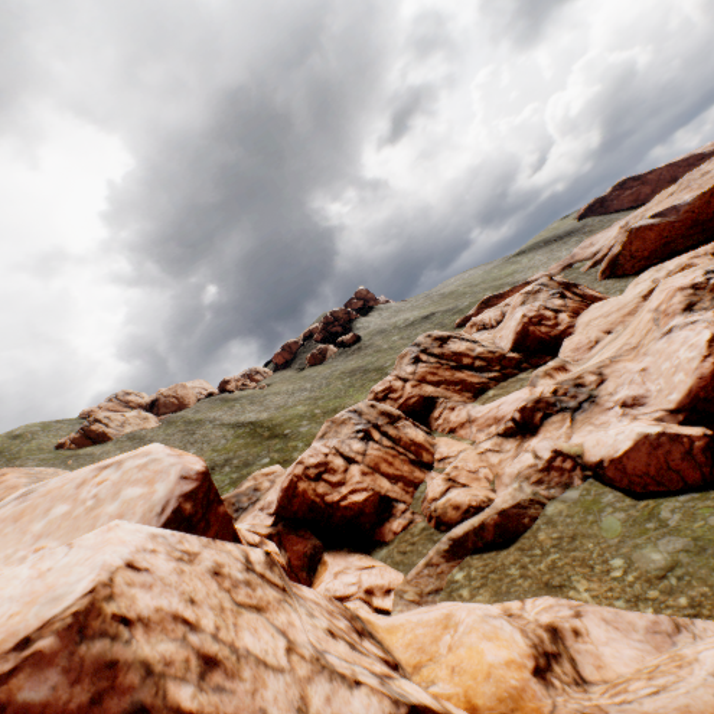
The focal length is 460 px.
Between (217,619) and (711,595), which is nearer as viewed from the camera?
(217,619)

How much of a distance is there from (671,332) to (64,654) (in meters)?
33.9

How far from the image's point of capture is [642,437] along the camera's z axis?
25.5m

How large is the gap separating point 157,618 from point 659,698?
11784mm

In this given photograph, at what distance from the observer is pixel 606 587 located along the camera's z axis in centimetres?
2074

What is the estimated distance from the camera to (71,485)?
1527cm

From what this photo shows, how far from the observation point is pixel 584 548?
23.2 metres

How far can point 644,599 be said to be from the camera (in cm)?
1949

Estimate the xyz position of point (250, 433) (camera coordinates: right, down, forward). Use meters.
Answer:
(-15.16, 10.76, 64.60)

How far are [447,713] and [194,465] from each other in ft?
31.4

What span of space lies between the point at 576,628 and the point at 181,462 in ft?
42.9

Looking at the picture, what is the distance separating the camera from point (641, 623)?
49.0 ft

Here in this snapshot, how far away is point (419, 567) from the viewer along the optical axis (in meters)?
26.2

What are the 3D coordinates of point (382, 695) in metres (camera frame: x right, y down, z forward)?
(0.46, 6.39, 8.96)

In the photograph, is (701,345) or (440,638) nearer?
(440,638)

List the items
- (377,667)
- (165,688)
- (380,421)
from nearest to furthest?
(165,688) → (377,667) → (380,421)

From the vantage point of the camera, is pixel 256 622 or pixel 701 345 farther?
pixel 701 345

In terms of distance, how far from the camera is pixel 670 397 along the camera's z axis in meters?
27.1

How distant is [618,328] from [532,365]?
827 cm

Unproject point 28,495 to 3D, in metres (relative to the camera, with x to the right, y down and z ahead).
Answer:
(-11.92, 5.01, 16.24)

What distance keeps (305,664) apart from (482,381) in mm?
41388

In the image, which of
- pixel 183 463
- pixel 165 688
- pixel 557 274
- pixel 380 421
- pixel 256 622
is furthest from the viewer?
pixel 557 274

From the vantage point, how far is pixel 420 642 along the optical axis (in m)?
14.0
